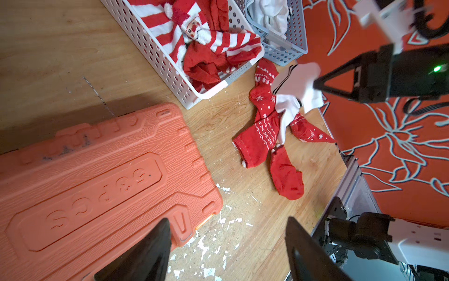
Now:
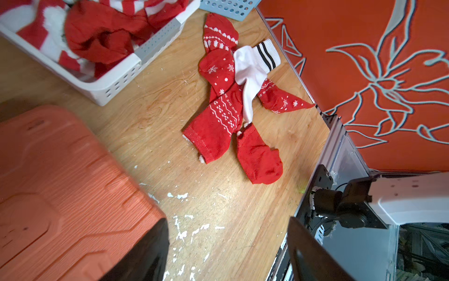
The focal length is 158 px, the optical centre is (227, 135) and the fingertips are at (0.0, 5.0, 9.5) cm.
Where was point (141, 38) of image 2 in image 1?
[220, 69]
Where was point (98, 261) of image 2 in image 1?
[182, 211]
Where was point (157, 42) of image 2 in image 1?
[238, 75]
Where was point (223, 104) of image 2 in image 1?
[265, 125]
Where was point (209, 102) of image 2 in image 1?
[254, 122]
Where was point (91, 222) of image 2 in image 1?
[181, 183]
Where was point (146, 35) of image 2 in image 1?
[225, 68]
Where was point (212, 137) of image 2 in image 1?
[254, 148]
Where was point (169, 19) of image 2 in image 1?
[244, 61]
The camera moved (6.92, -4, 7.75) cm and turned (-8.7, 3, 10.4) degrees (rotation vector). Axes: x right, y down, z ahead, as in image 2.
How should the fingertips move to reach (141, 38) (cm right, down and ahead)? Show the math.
Match in image 1: (220, 69)
Lens distortion: small
Without the rotation = (220, 69) rotated by (8.7, -3, -10.4) degrees = (196, 42)
Shift in x = 196 − 141 = 55 px
Pixels from centre = 196 − 227 = -31 px
Depth = (focal length × move right − pixels from centre × move ahead) ÷ shift = (158 × 6.92 − (-31) × 7.75) ÷ 55 = (1093.36 − (-240.25)) ÷ 55 = 1333.61 ÷ 55 = 24.2 cm
Right of the camera ≈ -13.2 cm
Down from the camera ≈ -14.1 cm
Offset = (right, down, depth) − fingertips = (-13.2, -14.1, 24.2) − (0.0, 5.0, 9.5) = (-13.2, -19.1, 14.7) cm
Between the fingers? no
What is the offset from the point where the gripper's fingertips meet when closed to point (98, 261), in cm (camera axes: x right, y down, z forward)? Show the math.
Match in image 1: (182, 211)
Lens distortion: small
Without the rotation = (182, 211) rotated by (8.7, -3, -10.4) degrees = (188, 191)
Shift in x = 188 − 98 = 90 px
Pixels from centre = 188 − 227 = -39 px
Depth = (focal length × move right − pixels from centre × move ahead) ÷ shift = (158 × 6.92 − (-39) × 7.75) ÷ 90 = (1093.36 − (-302.25)) ÷ 90 = 1395.61 ÷ 90 = 15.5 cm
Right of the camera ≈ -12.7 cm
Down from the camera ≈ 11.6 cm
Offset = (right, down, depth) − fingertips = (-12.7, 11.6, 15.5) − (0.0, 5.0, 9.5) = (-12.7, 6.6, 6.0) cm
Between the fingers? no
